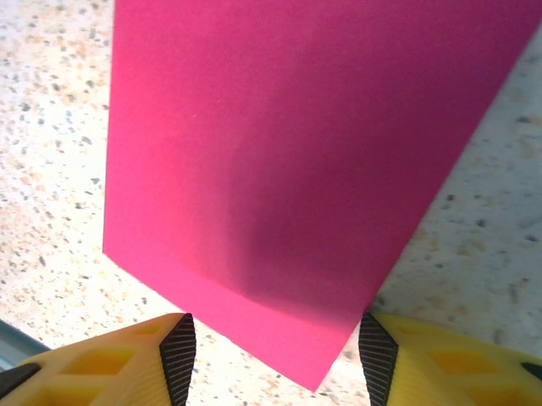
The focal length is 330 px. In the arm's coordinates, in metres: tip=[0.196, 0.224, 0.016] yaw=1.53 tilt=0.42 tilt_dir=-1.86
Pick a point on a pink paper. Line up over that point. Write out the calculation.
Pink paper: at (289, 135)
Where the gripper would land: (291, 306)
Error right in the picture ≈ 0.000 m
Error up in the picture ≈ 0.053 m
Picture right, in the arm's axes = (cos(yaw), sin(yaw)) = (cos(1.53), sin(1.53)) = (0.041, 0.999)
Picture up, in the arm's axes = (-sin(yaw), cos(yaw)) = (-0.999, 0.041)
Move = error right × picture right + error up × picture up = 0.000 × (0.041, 0.999) + 0.053 × (-0.999, 0.041) = (-0.053, 0.002) m
New position = tip + move = (0.196, 0.224) + (-0.053, 0.002) = (0.143, 0.226) m
Length of the move = √((-0.053)² + 0.002²) = 0.053 m
Already lined up (within 0.02 m)? 0.053 ≥ 0.02, so no
